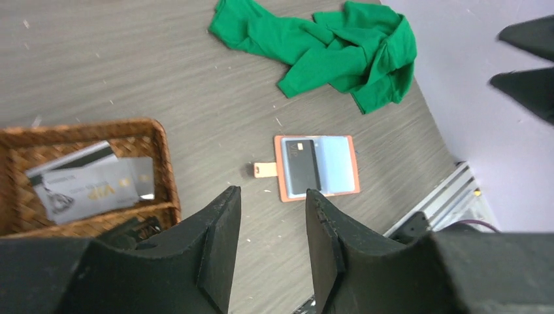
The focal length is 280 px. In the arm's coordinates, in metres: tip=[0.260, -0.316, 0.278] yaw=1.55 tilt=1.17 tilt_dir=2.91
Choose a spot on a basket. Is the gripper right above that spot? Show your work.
Basket: at (35, 145)
Where the gripper would land: (188, 215)
Offset right in the image ≈ -0.171 m
Offset up in the image ≈ 0.070 m
Image right, in the arm's axes = (cos(yaw), sin(yaw)) = (cos(1.55), sin(1.55)) = (0.021, 1.000)
Image up, in the arm's axes = (-sin(yaw), cos(yaw)) = (-1.000, 0.021)
Move = offset right × image right + offset up × image up = -0.171 × (0.021, 1.000) + 0.070 × (-1.000, 0.021) = (-0.074, -0.170) m
Target = tip + move = (0.260, -0.316) + (-0.074, -0.170) = (0.186, -0.486) m
Length of the move = √((-0.074)² + (-0.170)²) = 0.185 m
Lined up (within 0.02 m)? 0.185 ≥ 0.02, so no
